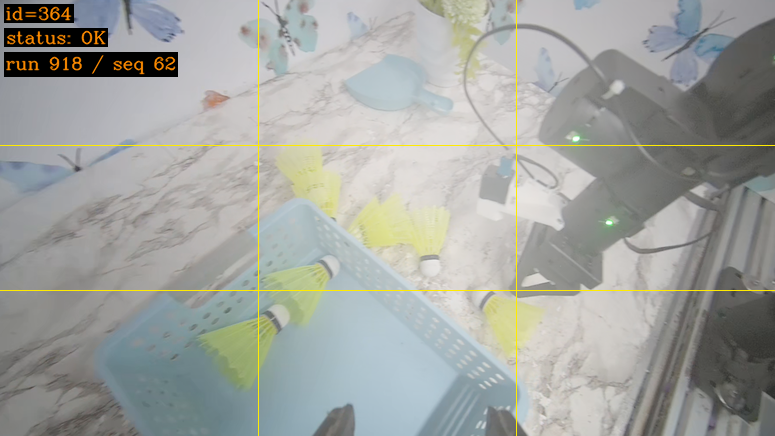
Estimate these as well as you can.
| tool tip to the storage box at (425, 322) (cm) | 20.8 |
